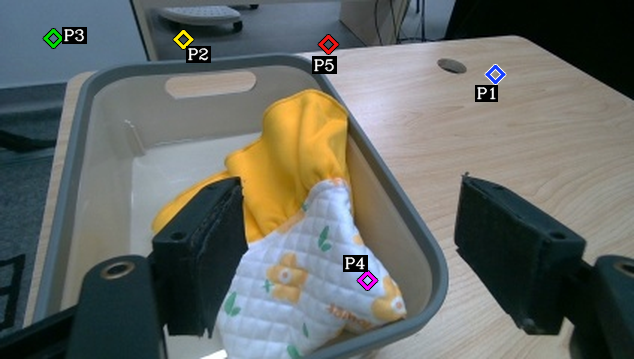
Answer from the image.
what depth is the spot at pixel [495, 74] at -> about 529 mm
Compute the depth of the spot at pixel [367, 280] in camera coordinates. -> about 175 mm
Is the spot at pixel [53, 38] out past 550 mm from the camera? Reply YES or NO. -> YES
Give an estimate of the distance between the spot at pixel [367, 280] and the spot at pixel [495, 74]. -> about 498 mm
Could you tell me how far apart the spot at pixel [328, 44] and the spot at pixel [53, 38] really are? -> about 1218 mm
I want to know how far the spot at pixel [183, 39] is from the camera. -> about 1644 mm
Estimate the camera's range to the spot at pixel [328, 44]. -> about 1794 mm
